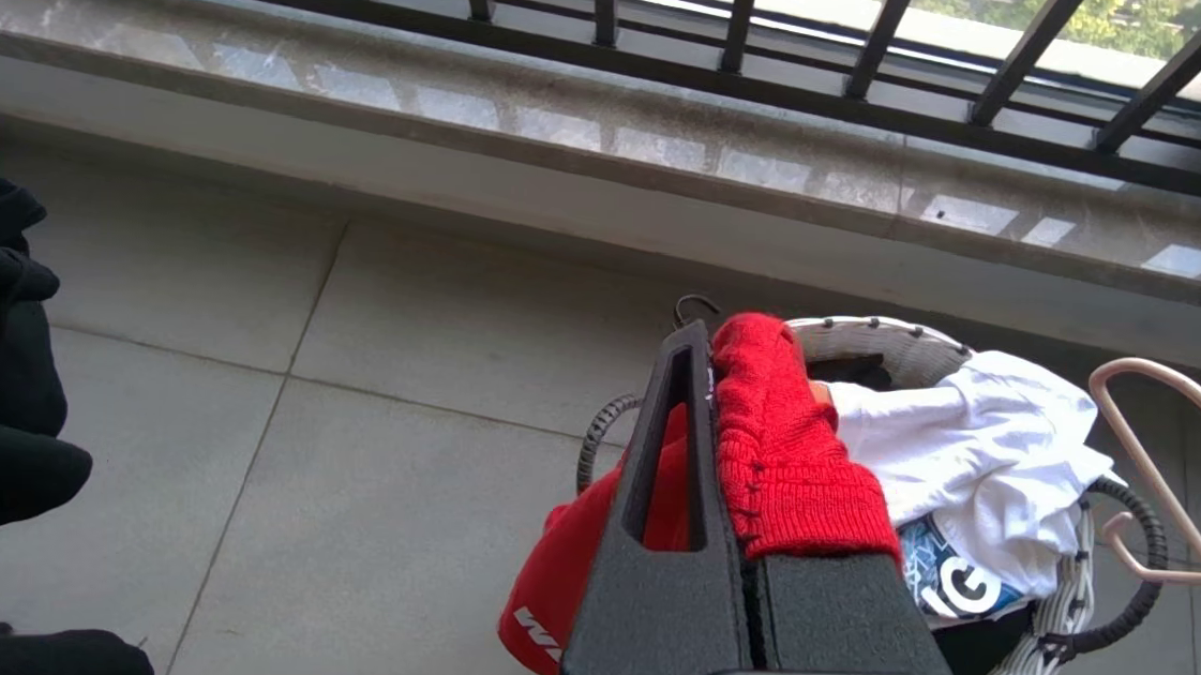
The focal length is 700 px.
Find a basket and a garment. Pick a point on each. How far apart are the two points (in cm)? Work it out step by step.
Basket: pixel (925, 356), depth ≈ 61.9 cm
Garment: pixel (972, 449), depth ≈ 55.7 cm
Difference in the image plane ≈ 7.8 cm
Depth difference = 61.9 - 55.7 = 6.2 cm
Distance = √(difference in the image plane² + depth difference²) = √(7.8² + 6.2²) = 10.0 cm
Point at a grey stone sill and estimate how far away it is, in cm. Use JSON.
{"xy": [334, 72], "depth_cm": 74.7}
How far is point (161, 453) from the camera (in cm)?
87.6
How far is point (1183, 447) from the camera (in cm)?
94.7
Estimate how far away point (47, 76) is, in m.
0.822
